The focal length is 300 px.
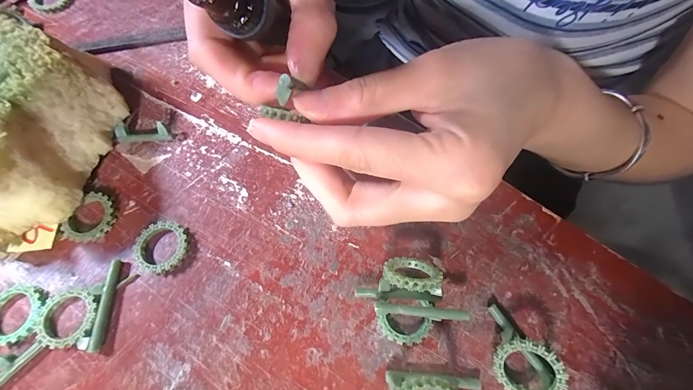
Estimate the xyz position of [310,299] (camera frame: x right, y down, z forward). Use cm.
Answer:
(-1.8, 5.1, 14.6)

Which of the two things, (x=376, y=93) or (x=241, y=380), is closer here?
(x=376, y=93)

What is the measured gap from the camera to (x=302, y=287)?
14.8 cm

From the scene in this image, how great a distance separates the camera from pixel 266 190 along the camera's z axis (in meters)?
0.167

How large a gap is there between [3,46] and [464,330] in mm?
261

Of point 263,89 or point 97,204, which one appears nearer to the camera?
point 263,89

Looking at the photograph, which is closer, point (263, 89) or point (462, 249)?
point (263, 89)

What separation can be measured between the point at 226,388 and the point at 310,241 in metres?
0.074

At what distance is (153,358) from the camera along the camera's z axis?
13.7 cm

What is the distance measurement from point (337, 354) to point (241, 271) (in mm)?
61

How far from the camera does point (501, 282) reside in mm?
149

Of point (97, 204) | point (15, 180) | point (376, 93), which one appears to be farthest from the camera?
point (97, 204)

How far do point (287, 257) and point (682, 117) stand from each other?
0.262 m

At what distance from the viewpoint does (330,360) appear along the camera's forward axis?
137 millimetres

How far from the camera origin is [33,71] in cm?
14.2

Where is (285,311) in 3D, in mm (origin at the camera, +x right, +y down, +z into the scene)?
(-29, 56, 144)

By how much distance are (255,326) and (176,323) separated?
0.038 meters

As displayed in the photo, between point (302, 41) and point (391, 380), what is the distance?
0.146m

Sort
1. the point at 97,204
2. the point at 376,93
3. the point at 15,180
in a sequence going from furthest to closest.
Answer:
the point at 97,204, the point at 15,180, the point at 376,93

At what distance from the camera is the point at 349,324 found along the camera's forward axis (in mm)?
143

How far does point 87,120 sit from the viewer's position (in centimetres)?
15.9

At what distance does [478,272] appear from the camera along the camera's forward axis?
0.151 m

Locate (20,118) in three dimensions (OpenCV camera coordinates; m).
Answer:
(-0.150, -0.035, 0.138)
